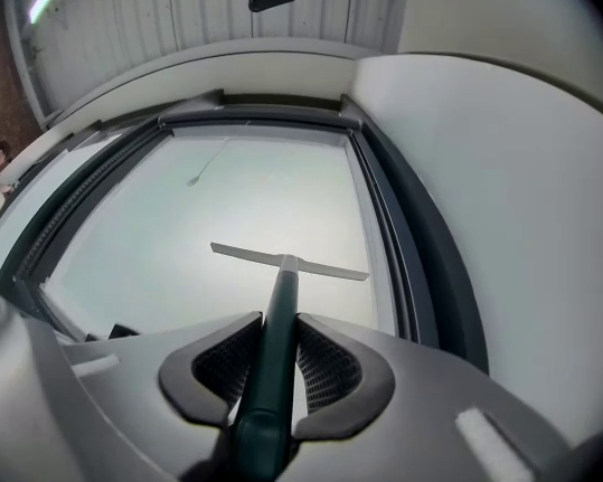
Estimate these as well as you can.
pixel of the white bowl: not found
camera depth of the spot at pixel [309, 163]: 0.488 m
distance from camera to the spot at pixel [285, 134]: 0.546 m
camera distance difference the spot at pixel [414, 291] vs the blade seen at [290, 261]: 0.029 m
